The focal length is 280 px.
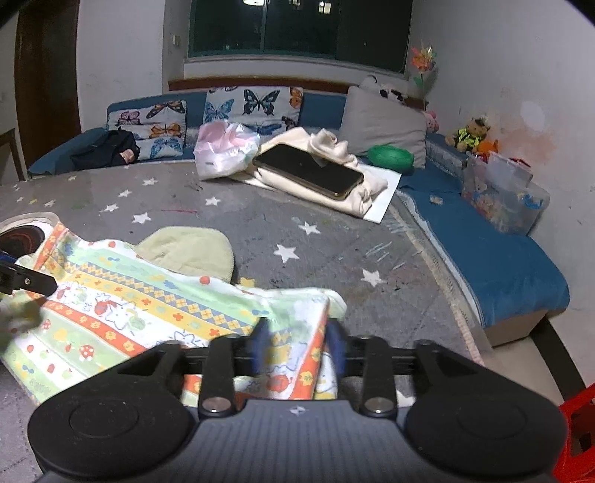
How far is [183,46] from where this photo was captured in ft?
5.67

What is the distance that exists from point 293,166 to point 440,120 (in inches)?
76.29

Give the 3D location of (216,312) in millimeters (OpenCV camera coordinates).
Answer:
(-54, 38, 180)

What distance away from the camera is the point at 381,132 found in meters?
1.55

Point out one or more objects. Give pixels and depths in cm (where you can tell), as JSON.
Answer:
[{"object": "grey pillow", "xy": [382, 117], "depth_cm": 155.1}, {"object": "small stuffed toy", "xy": [470, 131], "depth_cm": 133.6}, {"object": "blue sofa", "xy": [483, 238], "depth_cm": 93.1}, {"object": "clear plastic box", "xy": [506, 200]}]

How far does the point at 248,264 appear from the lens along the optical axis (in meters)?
0.26

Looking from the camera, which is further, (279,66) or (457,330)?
(279,66)

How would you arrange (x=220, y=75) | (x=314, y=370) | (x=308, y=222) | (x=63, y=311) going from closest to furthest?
(x=314, y=370) < (x=63, y=311) < (x=308, y=222) < (x=220, y=75)

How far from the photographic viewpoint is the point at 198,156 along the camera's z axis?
0.39 m

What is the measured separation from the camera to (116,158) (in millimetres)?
1137

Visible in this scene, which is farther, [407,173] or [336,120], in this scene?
[336,120]

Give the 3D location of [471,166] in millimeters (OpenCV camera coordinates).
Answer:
(886, -459, 1147)

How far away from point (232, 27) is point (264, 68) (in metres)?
0.58

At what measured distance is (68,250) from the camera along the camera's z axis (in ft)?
0.69

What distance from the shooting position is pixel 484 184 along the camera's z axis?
106.6 centimetres

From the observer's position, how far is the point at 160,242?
243 millimetres

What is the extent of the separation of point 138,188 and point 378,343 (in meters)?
0.43

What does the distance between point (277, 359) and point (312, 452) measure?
0.339ft
